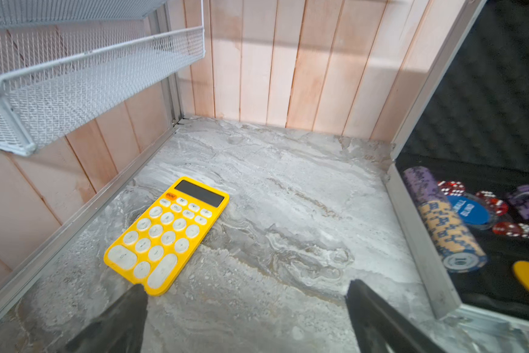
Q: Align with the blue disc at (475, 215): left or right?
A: Right.
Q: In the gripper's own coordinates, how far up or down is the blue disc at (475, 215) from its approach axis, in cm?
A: Down 7.3 cm.
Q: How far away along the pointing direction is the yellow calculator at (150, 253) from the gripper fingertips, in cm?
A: 10.1 cm.
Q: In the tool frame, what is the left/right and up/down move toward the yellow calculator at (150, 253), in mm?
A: Left 106 mm; down 85 mm.
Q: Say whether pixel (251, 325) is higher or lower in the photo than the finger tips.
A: Lower.
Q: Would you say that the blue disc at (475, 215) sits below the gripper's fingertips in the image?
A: No.
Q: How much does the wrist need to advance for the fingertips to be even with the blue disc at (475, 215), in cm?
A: 14.8 cm.
